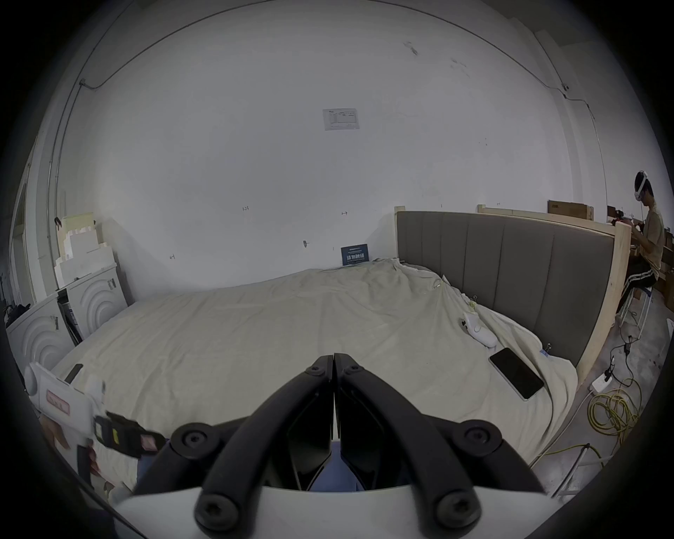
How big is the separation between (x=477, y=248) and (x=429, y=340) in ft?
1.09

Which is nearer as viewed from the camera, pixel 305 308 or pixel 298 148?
pixel 305 308

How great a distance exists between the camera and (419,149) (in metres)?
1.17

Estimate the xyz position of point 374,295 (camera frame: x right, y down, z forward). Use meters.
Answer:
(0.143, 0.099, 0.754)

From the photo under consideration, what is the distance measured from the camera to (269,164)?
107.1cm

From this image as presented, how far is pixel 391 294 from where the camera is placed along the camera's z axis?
73.7 centimetres

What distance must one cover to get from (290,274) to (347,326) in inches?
29.15

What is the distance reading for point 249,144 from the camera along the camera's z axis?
101.1 centimetres

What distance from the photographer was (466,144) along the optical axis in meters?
1.19

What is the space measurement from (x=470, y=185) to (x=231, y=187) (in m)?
1.77

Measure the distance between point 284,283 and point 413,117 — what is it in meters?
1.43

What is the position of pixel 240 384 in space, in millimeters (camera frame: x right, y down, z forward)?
(-234, 277, 394)

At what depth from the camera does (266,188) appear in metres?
1.11

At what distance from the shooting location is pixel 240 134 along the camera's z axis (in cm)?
97.9

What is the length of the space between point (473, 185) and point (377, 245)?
1.00 m

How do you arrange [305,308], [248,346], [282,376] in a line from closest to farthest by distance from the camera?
[282,376]
[248,346]
[305,308]

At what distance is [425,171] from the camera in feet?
4.00

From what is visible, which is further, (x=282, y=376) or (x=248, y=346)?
(x=248, y=346)

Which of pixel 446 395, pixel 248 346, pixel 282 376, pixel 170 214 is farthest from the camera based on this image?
pixel 170 214

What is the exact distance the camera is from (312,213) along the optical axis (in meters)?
1.19

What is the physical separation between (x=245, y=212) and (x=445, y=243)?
1.11 metres

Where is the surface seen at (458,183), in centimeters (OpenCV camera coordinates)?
(94.3, -67.5, 127.4)
